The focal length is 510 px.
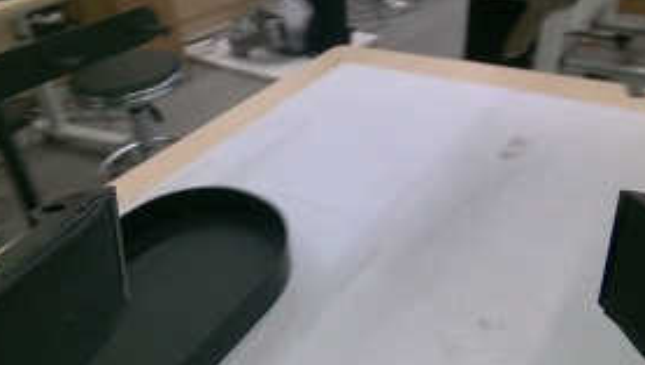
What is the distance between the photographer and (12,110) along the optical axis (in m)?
2.234

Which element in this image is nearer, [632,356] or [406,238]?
[632,356]

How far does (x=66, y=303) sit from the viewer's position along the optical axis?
7.1 cm

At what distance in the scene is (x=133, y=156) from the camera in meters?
1.687

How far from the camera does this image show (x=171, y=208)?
1.475 ft

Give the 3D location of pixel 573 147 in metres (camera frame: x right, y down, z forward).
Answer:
(0.258, -0.036, 0.522)

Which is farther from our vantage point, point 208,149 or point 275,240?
point 208,149

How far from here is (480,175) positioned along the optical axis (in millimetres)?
491

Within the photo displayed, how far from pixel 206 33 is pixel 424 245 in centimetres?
287.2

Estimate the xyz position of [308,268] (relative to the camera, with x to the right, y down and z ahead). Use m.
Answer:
(-0.011, 0.068, 0.399)

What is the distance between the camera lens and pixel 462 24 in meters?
2.889

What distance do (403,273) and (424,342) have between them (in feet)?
0.217

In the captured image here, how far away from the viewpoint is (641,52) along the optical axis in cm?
222.7

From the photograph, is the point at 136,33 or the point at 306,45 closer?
the point at 136,33

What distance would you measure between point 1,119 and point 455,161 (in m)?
0.393

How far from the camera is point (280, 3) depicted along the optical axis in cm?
248.1

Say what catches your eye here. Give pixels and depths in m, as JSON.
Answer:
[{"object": "tray", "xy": [203, 261], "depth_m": 0.412}]

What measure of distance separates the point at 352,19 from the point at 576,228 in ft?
9.335
